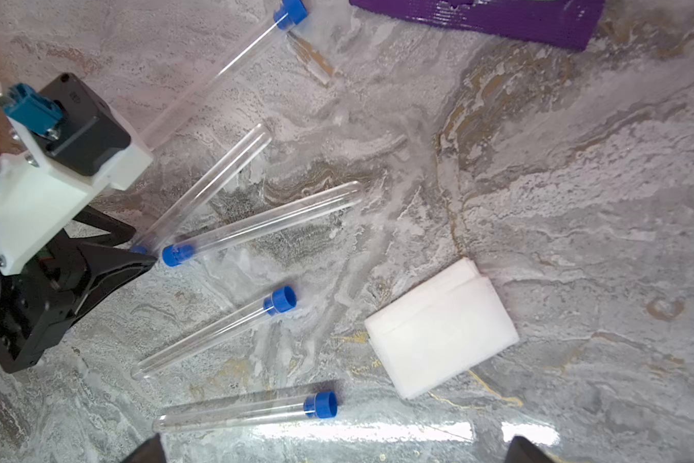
<question>If you cropped rows off the top of the photo one at a time, which of the white wipe or the purple packet at column 483, row 2 would disappear first?</question>
<answer>the purple packet</answer>
<question>If a level laser beam moves upward across the image from its bottom, which of the purple packet at column 483, row 2 or the white wipe does it cross first?</question>
<answer>the white wipe</answer>
